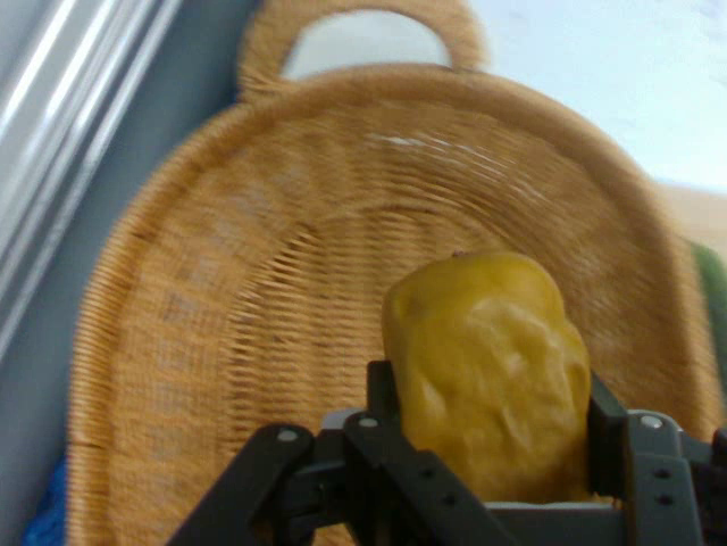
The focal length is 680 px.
dist the basket at pixel (228, 342) to the yellow pepper at pixel (489, 369): 9.3 inches
estimated depth of the surface at (295, 171): 14.1 inches
distance camera to the basket at pixel (228, 342): 14.3 inches
the surface at (6, 430) depth: 22.5 inches
